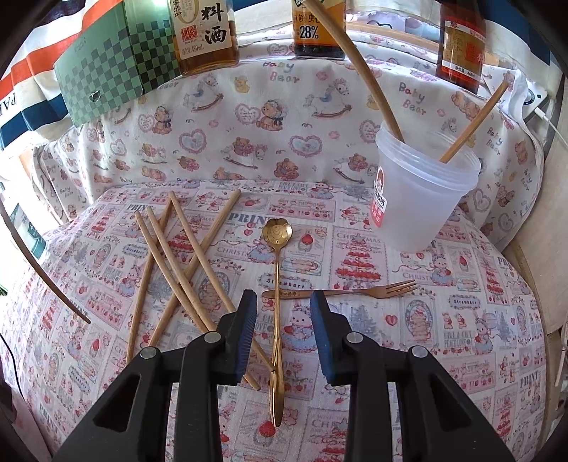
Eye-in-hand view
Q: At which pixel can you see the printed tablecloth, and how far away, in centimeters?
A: x=444, y=302, 15 cm
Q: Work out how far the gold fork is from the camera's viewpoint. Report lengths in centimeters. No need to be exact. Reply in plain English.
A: It's about 17 cm away.
